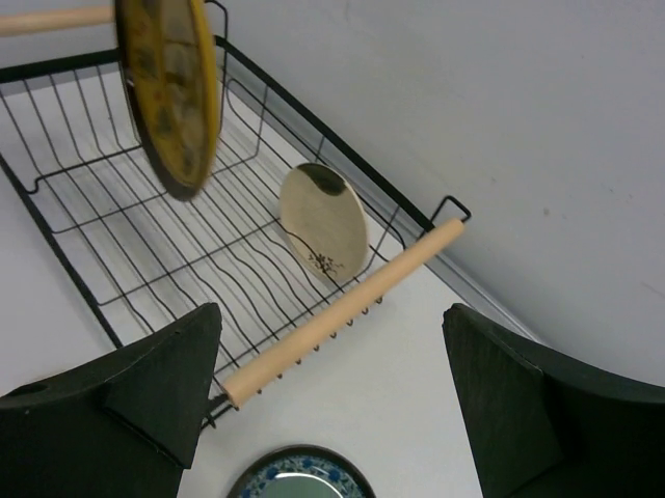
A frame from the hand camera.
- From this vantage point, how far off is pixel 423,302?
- 55.5 centimeters from the camera.
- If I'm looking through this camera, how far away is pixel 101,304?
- It's 45.4 centimeters away.
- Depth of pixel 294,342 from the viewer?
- I'd estimate 27.4 centimeters.
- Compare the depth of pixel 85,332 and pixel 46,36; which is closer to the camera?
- Pixel 85,332, by the look of it.
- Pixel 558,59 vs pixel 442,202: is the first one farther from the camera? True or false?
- False
